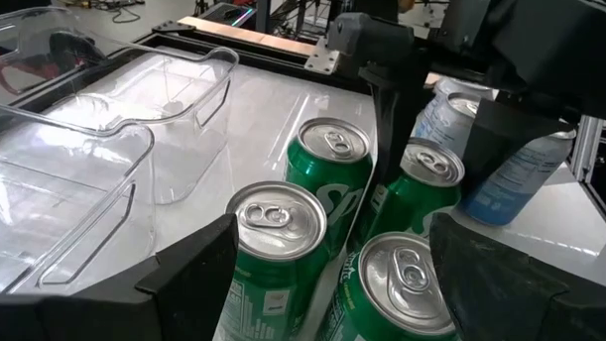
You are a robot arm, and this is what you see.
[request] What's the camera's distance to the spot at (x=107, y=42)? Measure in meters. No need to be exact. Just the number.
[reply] 0.51
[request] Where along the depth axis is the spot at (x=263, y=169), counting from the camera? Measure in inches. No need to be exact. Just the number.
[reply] 15
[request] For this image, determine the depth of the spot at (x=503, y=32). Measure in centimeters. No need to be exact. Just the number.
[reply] 16
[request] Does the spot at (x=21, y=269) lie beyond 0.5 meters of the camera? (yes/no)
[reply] no
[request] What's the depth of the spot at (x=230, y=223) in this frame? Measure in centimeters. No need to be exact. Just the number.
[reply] 10
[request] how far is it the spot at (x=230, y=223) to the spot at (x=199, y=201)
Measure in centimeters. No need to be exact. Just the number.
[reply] 24
